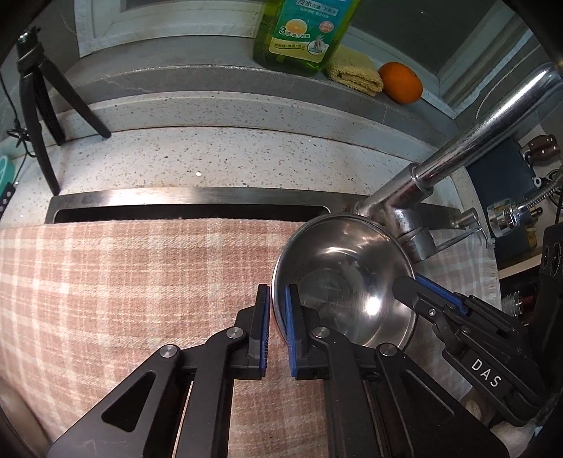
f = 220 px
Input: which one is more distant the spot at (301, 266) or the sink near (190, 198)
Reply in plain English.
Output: The sink near (190, 198) is farther.
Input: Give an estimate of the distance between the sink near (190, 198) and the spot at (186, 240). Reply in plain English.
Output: My estimate is 6.3 centimeters.
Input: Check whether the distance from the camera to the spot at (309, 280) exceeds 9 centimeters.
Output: yes
